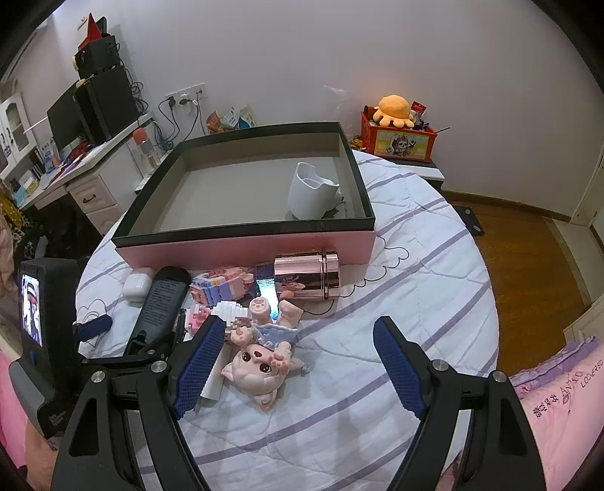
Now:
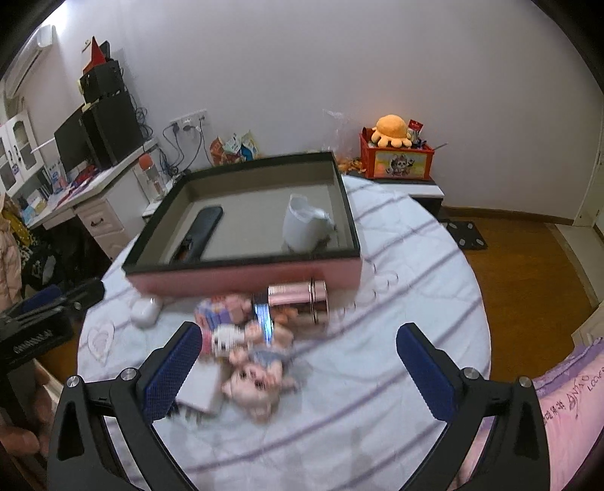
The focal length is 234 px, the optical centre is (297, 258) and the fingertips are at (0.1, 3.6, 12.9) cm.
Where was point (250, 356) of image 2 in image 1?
[254, 335]
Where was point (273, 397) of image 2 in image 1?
[279, 381]
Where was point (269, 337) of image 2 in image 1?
[275, 314]
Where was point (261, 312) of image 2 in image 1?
[265, 285]
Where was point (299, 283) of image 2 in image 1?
[308, 253]
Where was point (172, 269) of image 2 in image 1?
[167, 239]
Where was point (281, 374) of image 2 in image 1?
[289, 355]
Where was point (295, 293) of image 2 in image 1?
[304, 263]
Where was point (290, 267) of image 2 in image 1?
[297, 237]
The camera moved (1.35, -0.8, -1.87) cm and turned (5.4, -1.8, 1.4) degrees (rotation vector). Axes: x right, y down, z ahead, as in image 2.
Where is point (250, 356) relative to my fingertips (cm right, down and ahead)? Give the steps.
In image 1: (254, 335)
Lens distortion: too large to triangulate
Estimated depth: about 17.0 cm
Right of the camera: about -3.7 cm
Down from the camera: about 7.7 cm
From the fingertips = (right, down, depth) - fingertips = (-3.7, 7.7, 17.0) - (0.1, 3.6, 12.9) = (-3.8, 4.1, 4.1) cm
Between the fingers? no
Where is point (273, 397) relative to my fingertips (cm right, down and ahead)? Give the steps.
In image 1: (279, 381)
Lens distortion: too large to triangulate
Estimated depth: about 16.0 cm
Right of the camera: about -1.9 cm
Down from the camera: about 10.9 cm
From the fingertips = (right, down, depth) - fingertips = (-1.9, 10.9, 16.0) - (0.1, 3.6, 12.9) = (-2.0, 7.3, 3.1) cm
Between the fingers? no
